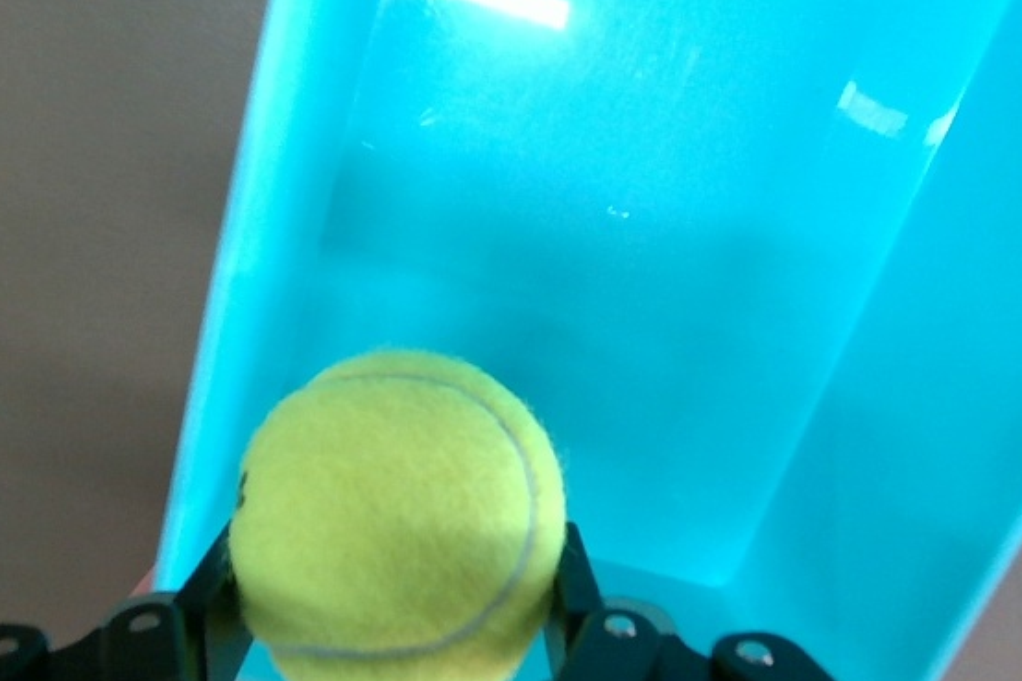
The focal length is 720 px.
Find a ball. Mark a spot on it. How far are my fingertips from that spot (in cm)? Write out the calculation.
Where the fingertips would meet: pixel (407, 556), depth ≈ 16.4 cm
Ball: pixel (399, 536), depth ≈ 12.6 cm
Forward = object depth - fingertip depth = 12.6 - 16.4 = -3.8 cm
Right of the fingertips ≈ 0.1 cm
Down from the fingertips ≈ -1.8 cm
Distance = √(forward² + right² + down²) = √((-3.8)² + 0.1² + (-1.8)²) = 4.2 cm
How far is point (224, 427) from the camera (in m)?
0.22
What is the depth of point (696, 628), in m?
0.30
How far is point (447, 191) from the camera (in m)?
0.27
